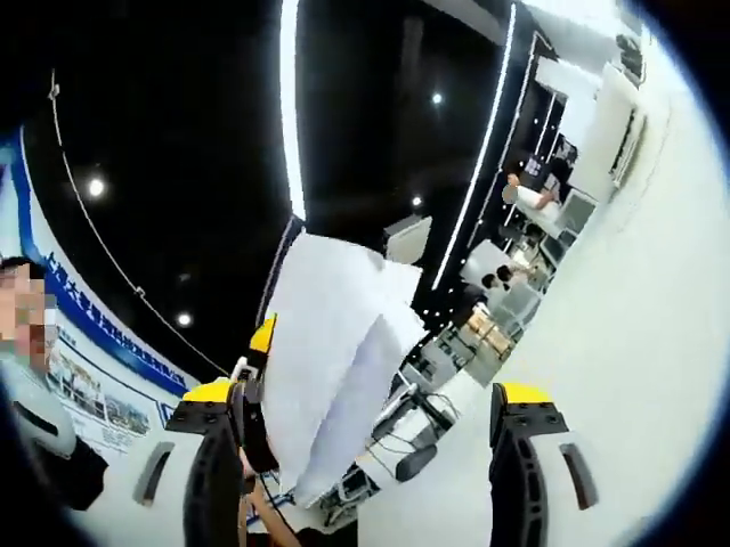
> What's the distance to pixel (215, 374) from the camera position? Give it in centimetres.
285.2 cm
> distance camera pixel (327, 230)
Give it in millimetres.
2890 mm
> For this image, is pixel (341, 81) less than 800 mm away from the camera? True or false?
false
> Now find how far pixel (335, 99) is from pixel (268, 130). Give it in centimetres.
70.5 cm
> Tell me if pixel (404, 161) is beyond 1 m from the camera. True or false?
true
